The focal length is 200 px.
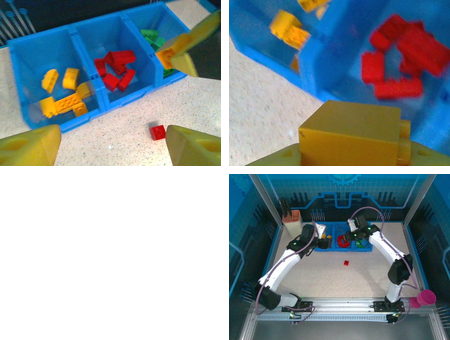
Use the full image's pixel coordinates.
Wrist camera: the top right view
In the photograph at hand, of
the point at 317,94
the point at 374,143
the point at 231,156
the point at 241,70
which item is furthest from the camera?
the point at 241,70

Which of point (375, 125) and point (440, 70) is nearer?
point (375, 125)

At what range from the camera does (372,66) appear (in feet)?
0.93

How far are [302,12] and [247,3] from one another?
104mm

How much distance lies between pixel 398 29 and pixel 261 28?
0.22 m

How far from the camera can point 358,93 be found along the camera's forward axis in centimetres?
31.4

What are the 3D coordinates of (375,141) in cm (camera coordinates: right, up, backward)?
(1.3, -2.1, -7.0)

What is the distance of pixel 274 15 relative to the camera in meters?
0.35

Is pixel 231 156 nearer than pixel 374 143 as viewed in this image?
No

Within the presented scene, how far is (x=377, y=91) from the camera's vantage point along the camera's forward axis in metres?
0.28

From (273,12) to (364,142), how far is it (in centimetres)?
32.9

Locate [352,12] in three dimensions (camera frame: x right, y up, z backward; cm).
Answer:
(1.7, 8.7, -24.7)

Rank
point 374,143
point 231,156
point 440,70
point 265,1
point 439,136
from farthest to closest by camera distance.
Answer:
point 231,156, point 265,1, point 440,70, point 439,136, point 374,143

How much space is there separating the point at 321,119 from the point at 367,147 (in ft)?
0.08

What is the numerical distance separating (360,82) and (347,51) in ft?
0.18

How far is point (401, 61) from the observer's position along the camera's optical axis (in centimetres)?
29.2

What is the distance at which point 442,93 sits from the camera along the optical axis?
180 mm

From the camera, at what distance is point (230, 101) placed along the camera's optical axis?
382 millimetres

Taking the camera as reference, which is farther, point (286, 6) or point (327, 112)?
point (286, 6)

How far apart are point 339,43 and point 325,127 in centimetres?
18.9

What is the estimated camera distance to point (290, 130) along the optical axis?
33.6 centimetres

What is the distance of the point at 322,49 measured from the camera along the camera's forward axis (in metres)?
0.23

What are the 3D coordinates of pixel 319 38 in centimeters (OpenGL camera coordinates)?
(-2.3, 5.0, -22.9)
